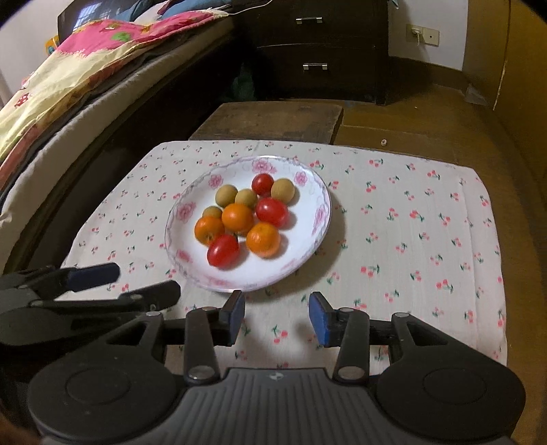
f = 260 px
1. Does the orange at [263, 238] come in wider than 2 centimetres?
Yes
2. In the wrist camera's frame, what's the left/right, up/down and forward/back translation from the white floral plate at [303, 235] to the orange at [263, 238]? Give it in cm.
Left 4.0 centimetres / down 0.3 centimetres / back 1.5 centimetres
